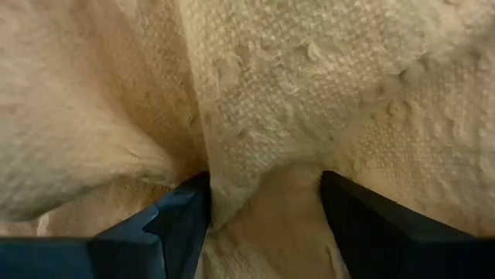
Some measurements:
Is the towel located at x=259, y=155 left or right of the gripper, and by how much? Don't use digits. six millimetres left
Estimate the vertical offset, in the gripper's frame, from the end-effector axis to the towel located at x=259, y=155. Don't use digits. nineteen millimetres up
